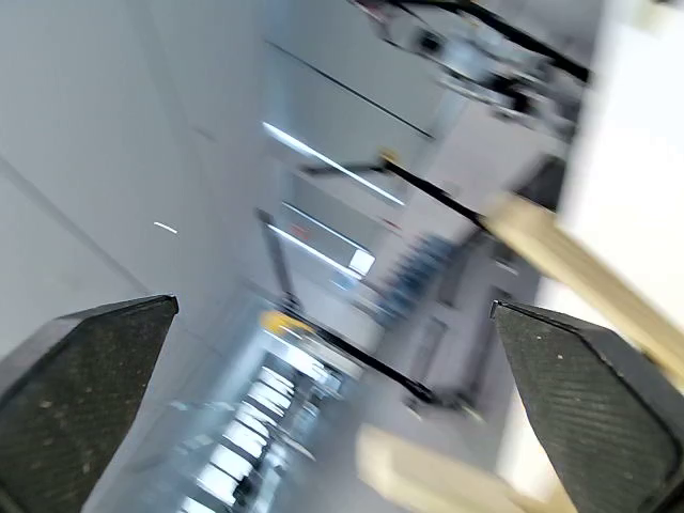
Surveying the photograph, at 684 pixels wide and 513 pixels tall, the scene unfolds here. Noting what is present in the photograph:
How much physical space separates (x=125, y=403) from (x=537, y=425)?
92mm

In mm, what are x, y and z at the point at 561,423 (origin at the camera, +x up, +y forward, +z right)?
(-29, 66, 45)

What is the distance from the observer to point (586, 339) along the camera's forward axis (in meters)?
0.061

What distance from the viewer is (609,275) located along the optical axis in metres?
0.195

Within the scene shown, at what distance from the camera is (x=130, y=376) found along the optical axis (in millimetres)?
74

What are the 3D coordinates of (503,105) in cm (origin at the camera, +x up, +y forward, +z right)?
(99.5, 185.5, 92.3)

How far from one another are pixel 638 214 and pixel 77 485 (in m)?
0.638

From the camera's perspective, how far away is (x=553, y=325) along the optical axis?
0.070 meters

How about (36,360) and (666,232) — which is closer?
(36,360)

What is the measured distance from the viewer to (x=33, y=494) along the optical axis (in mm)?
48

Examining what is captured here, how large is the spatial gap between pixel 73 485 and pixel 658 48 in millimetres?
1001

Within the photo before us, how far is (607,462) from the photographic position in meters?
0.054

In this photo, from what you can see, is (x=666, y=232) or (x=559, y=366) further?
(x=666, y=232)

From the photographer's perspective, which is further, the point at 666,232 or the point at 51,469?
the point at 666,232

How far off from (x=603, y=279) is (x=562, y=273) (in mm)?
22

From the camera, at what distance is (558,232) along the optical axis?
20.3 centimetres

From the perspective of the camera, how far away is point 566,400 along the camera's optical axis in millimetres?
65

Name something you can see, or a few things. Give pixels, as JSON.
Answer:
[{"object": "pale leg", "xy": [577, 266]}]
